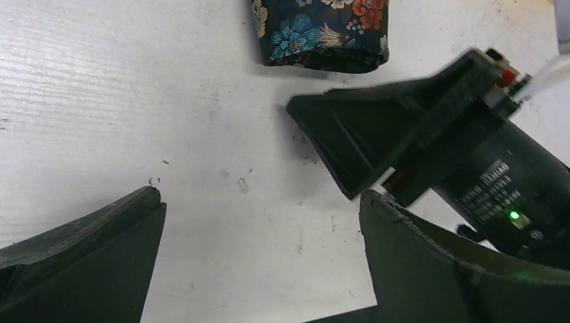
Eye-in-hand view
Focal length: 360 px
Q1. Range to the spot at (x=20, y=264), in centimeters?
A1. Approximately 6.9cm.

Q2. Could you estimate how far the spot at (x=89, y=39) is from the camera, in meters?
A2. Approximately 0.196m.

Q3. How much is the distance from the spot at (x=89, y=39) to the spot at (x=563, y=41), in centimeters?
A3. Approximately 23.8cm.

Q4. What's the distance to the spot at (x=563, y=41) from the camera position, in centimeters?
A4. Approximately 16.6cm.

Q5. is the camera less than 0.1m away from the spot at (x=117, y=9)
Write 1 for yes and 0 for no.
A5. 0

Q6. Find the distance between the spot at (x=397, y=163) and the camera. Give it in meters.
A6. Approximately 0.212m.

